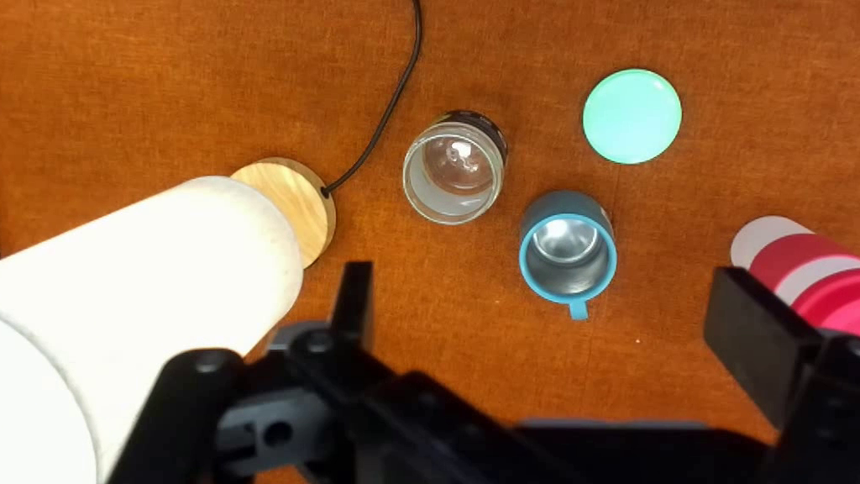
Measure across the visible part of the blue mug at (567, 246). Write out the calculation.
Actual span ≈ 9.9 cm
Edge pixels: (537, 293), (597, 202)
Span in the image = sqrt((597 - 537)^2 + (293 - 202)^2) = 109 px
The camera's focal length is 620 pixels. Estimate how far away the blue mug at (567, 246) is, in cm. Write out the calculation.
Depth = focal length * actual span / span in the image = 620 * 9.9 / 109 = 56.3 cm
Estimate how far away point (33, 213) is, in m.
0.748
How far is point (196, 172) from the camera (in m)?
0.681
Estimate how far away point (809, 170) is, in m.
0.556
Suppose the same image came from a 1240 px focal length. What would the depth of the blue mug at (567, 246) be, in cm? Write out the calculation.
Depth = focal length * actual span / span in the image = 1240 * 9.9 / 109 = 112.6 cm
